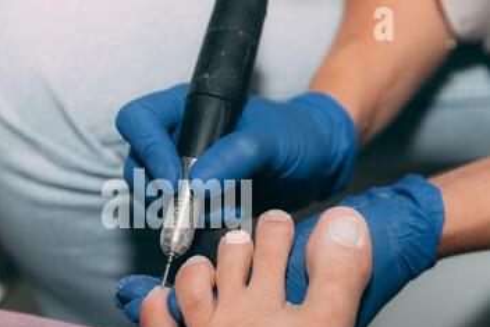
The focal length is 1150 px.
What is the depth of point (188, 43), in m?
0.519
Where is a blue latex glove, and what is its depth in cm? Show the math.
Location: (389, 234)
Edge pixels: (124, 312), (441, 223)
Apparent span = √((441 − 124)² + (312 − 223)²) = 329 px
Real span ≈ 13.0 cm
Depth = focal length × real span ÷ apparent span = 1150 × 13.0 ÷ 329 = 45.4 cm
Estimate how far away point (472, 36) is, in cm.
52.6
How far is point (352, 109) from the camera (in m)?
0.528
